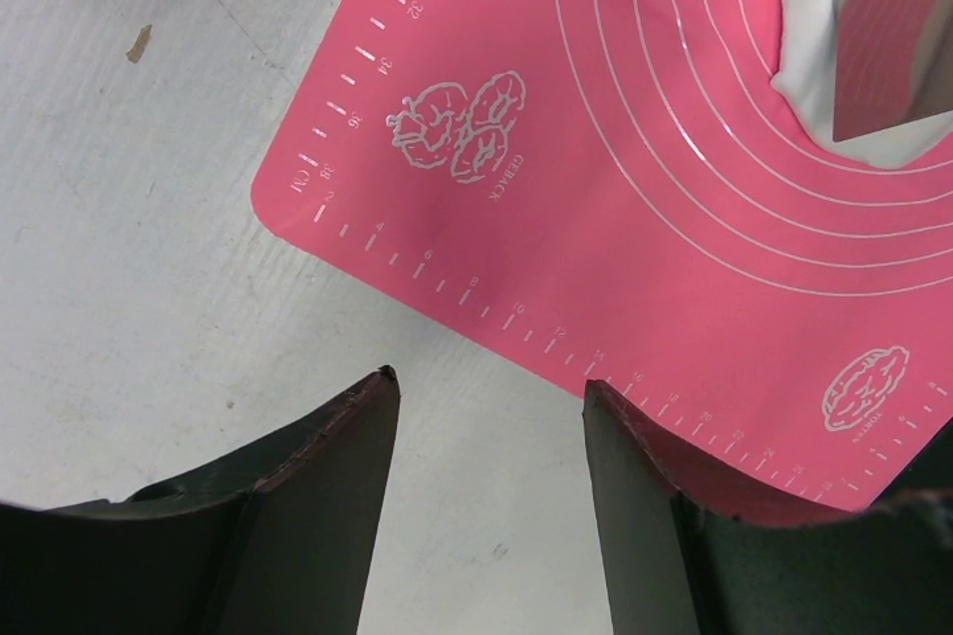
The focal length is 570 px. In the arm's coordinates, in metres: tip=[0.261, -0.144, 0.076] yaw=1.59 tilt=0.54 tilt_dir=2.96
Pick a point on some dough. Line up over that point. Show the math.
Dough: pixel (895, 146)
Going straight down, the gripper lands at: (473, 305)
Offset right in the picture ≈ 0.154 m
Offset up in the picture ≈ 0.057 m
Picture right, in the arm's axes = (cos(yaw), sin(yaw)) = (cos(1.59), sin(1.59)) = (-0.019, 1.000)
Picture up, in the arm's axes = (-sin(yaw), cos(yaw)) = (-1.000, -0.019)
Move = offset right × picture right + offset up × picture up = 0.154 × (-0.019, 1.000) + 0.057 × (-1.000, -0.019) = (-0.060, 0.153) m
Target = tip + move = (0.261, -0.144) + (-0.060, 0.153) = (0.201, 0.009) m
Distance to move = √((-0.060)² + 0.153²) = 0.164 m
Lined up before the move (within 0.02 m)? 0.164 ≥ 0.02, so no
